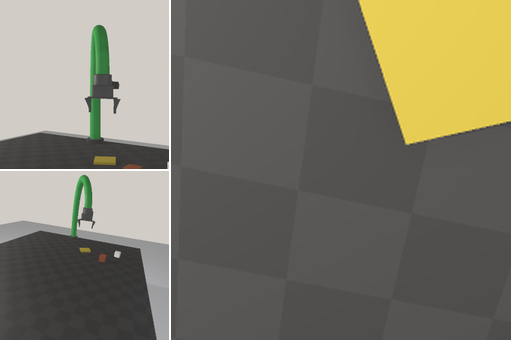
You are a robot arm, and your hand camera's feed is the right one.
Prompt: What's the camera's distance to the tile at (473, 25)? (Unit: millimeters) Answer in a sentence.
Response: The camera sees the tile at (473, 25) at a depth of 276 mm.

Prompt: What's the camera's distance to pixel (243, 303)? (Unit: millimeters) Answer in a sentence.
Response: The camera sees pixel (243, 303) at a depth of 381 mm.

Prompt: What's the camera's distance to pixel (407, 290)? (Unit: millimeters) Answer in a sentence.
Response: The camera sees pixel (407, 290) at a depth of 360 mm.

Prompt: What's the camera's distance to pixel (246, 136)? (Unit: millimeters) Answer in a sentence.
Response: The camera sees pixel (246, 136) at a depth of 330 mm.

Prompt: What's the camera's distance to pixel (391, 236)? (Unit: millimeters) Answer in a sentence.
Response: The camera sees pixel (391, 236) at a depth of 344 mm.

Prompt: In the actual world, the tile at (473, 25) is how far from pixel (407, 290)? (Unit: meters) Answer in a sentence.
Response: Pixel (407, 290) lies at a distance from the tile at (473, 25) of about 0.150 m.

